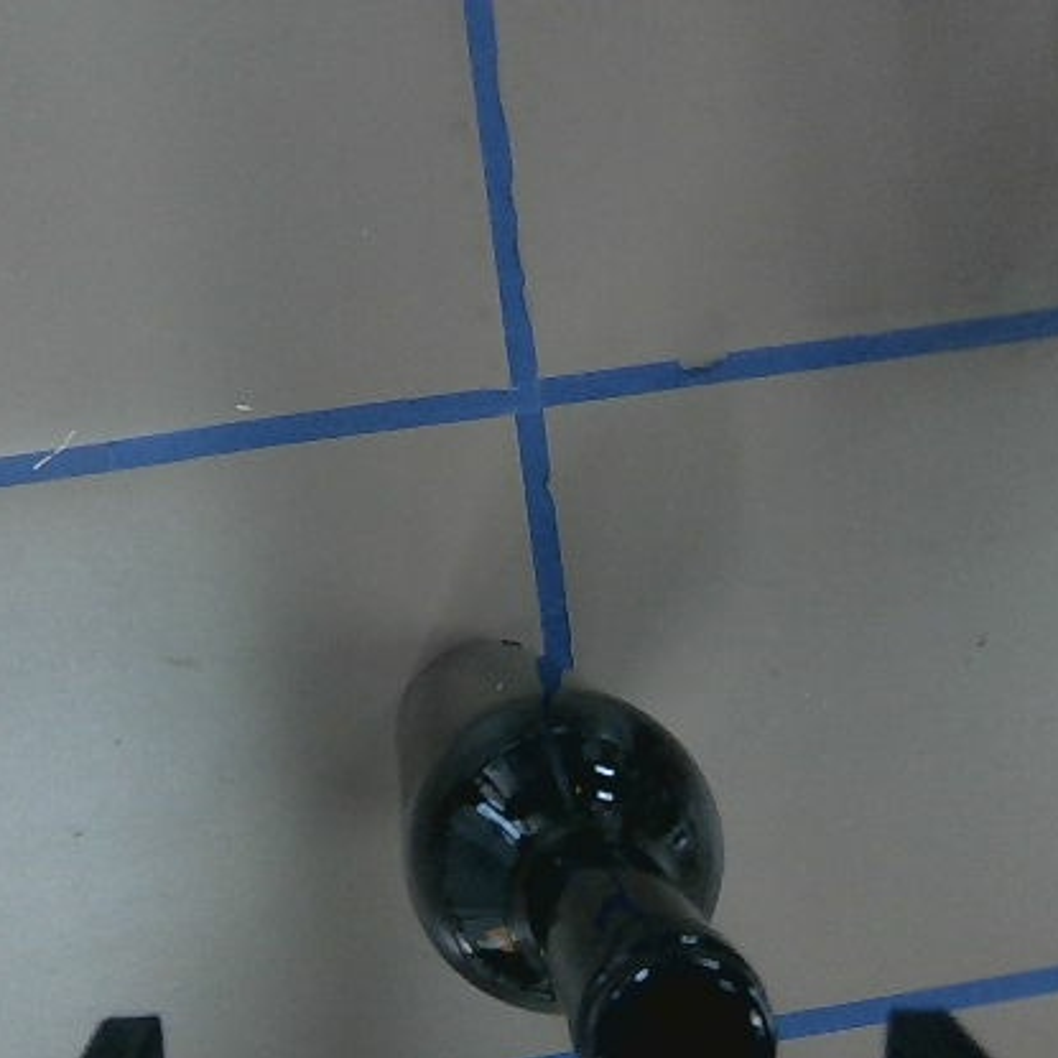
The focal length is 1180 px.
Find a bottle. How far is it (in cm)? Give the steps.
Pixel: (562, 817)
Edges: (428, 932), (719, 853)
Size in pixels = sqrt((719 - 428)^2 + (932 - 853)^2) = 302 px
Physical size ≈ 6.7 cm
Depth = focal length * physical size / size in pixels = 1180 * 6.7 / 302 = 26.2 cm
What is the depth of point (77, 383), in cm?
39.4
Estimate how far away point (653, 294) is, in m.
0.404
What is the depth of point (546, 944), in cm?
20.7
